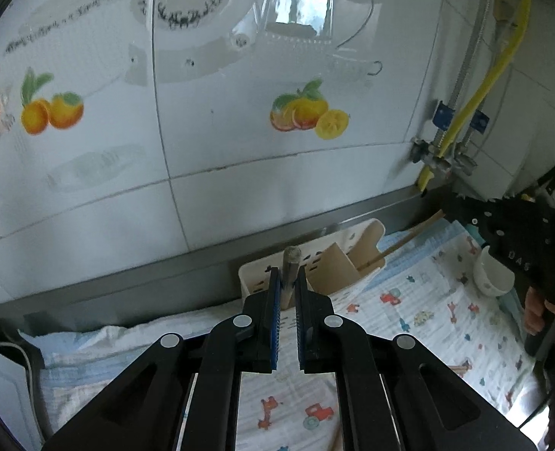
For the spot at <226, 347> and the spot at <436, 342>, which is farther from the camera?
The spot at <436, 342>
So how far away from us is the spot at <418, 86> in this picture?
0.241 m
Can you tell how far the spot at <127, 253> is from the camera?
0.232 m
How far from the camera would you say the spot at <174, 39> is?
0.116 m
